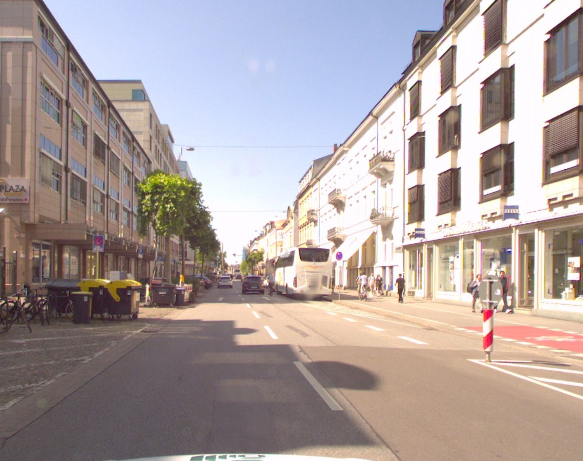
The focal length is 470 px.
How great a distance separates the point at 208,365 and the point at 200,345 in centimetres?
242

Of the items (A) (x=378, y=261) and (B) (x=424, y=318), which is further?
(A) (x=378, y=261)

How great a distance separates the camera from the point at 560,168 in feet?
61.7

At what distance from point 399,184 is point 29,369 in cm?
3076

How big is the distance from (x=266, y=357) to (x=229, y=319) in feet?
26.4

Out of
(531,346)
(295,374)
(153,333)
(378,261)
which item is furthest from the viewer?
(378,261)

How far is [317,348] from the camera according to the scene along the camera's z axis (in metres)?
9.56

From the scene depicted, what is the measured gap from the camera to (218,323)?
1479 cm

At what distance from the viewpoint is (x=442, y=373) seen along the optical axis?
7442 mm

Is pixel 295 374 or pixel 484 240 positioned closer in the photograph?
pixel 295 374

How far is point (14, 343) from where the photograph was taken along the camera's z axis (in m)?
9.82

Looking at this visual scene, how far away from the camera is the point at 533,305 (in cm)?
2092

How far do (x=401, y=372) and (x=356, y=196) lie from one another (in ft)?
130

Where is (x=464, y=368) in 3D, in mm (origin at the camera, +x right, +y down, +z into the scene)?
(2805, 2285, 8127)

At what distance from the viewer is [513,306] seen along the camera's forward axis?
20.7 m

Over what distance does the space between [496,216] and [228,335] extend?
1560cm

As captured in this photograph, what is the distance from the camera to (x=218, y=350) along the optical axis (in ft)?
30.2

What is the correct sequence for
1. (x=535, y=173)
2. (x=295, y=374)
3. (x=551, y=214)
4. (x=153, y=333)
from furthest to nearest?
(x=535, y=173) > (x=551, y=214) > (x=153, y=333) > (x=295, y=374)

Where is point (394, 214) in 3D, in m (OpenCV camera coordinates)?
(7.13, -1.04, 35.71)

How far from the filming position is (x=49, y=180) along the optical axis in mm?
27289

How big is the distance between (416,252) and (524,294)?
1355cm

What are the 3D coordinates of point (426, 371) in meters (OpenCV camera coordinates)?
(2.05, 2.20, 7.56)

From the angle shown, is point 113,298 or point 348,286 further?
point 348,286
